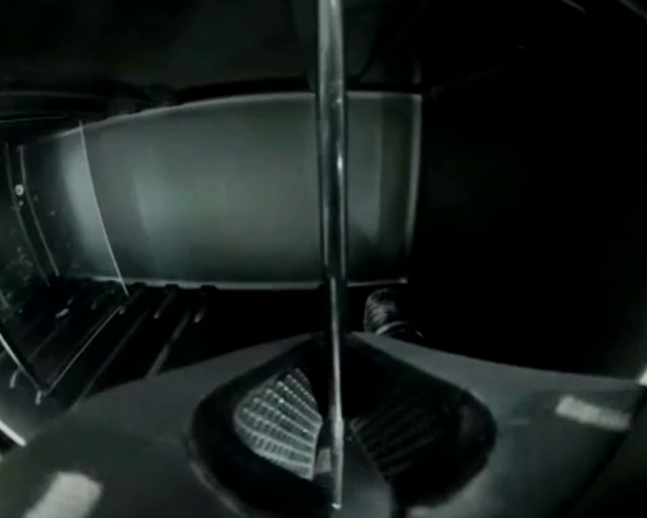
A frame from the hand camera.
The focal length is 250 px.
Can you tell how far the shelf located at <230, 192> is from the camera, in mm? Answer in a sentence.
Relative to the camera, the shelf located at <230, 192> sits at a depth of 296 mm.
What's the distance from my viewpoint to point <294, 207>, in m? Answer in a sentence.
In this image, the depth of point <294, 207> is roughly 0.305 m.
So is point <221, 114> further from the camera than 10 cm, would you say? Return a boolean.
True
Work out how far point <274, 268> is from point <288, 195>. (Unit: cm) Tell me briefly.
Between point <274, 268> and point <288, 195>, the distance is 10.8 cm.
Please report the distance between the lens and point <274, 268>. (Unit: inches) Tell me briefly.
Looking through the camera, point <274, 268> is about 13.8 in away.
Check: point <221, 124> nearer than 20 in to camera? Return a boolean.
True
